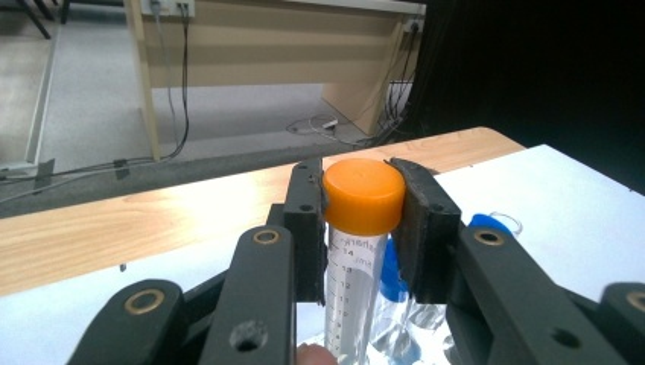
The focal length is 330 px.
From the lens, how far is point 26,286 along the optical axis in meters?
0.229

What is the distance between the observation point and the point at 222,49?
52.65 inches

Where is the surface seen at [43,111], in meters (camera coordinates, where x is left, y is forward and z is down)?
(1.419, 1.667, -0.361)

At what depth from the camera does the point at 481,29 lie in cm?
124.6

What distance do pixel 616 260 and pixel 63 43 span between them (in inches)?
132.98

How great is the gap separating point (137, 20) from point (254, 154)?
72.5cm

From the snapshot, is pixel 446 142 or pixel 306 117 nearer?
pixel 446 142

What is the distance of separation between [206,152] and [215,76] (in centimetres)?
37.6

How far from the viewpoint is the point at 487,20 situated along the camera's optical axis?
48.39 inches

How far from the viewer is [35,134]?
1485mm

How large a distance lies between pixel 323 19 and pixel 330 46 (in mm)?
136

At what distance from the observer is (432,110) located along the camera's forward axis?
143.0 cm

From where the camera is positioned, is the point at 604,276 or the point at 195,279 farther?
the point at 604,276

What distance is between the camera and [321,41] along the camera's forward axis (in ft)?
5.018

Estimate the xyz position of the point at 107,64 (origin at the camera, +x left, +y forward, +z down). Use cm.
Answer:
(151.0, 230.1, -83.0)

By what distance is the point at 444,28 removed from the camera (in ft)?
4.152

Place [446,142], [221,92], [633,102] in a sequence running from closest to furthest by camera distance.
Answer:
[446,142] → [633,102] → [221,92]

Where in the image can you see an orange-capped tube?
[362,228]
